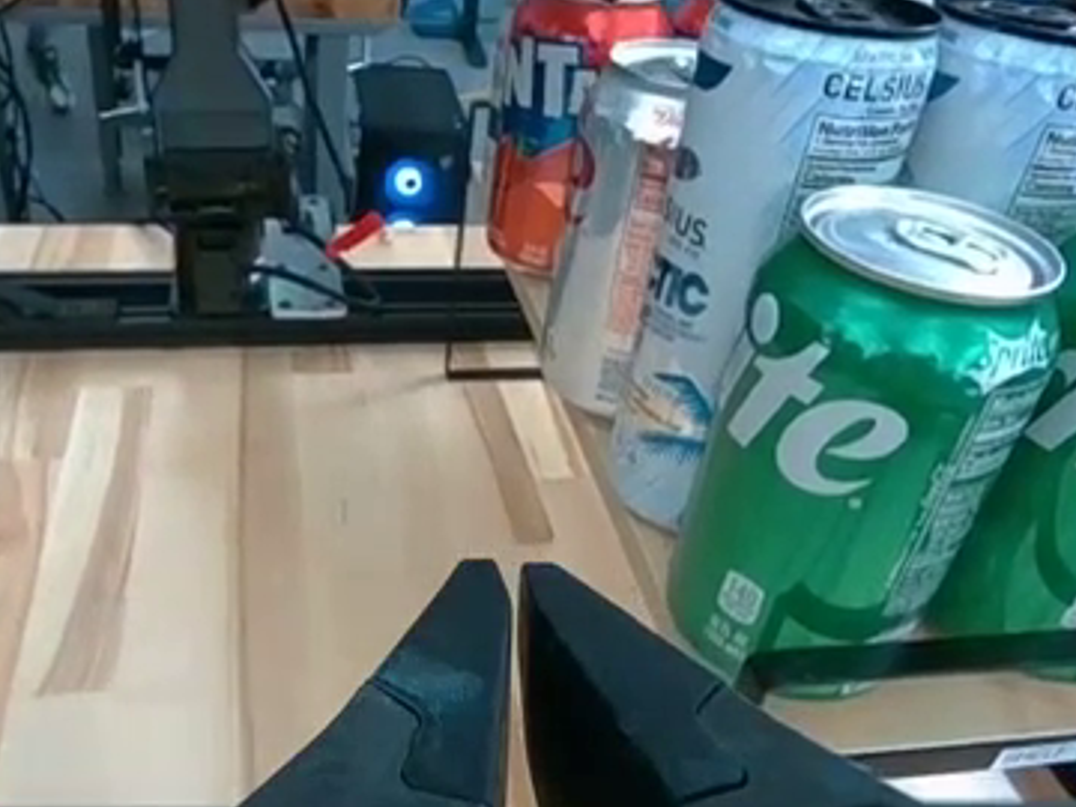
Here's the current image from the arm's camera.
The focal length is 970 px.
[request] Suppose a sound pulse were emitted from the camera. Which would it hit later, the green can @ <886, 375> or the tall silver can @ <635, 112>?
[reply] the tall silver can
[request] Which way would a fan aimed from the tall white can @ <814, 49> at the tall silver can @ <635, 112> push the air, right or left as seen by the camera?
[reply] left
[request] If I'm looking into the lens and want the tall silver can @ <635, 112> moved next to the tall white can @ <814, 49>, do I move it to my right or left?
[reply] left
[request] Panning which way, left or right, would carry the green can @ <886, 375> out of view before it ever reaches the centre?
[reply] left
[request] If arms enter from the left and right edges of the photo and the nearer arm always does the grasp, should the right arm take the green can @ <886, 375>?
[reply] yes
